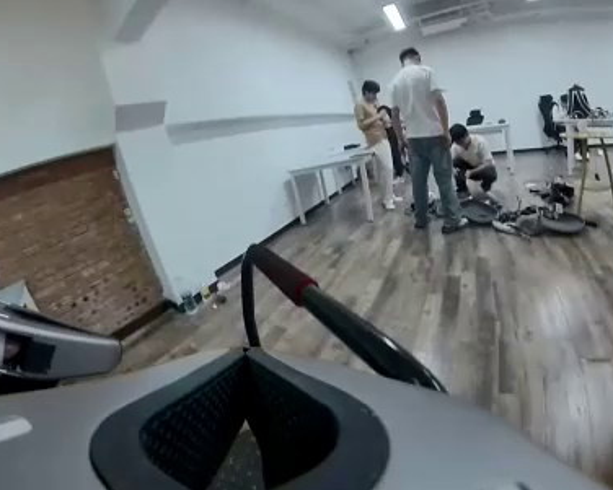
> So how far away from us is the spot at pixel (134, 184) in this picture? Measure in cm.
138.2 cm
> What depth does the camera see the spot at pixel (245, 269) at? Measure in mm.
498 mm
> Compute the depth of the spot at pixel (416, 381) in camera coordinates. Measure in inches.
6.1 in
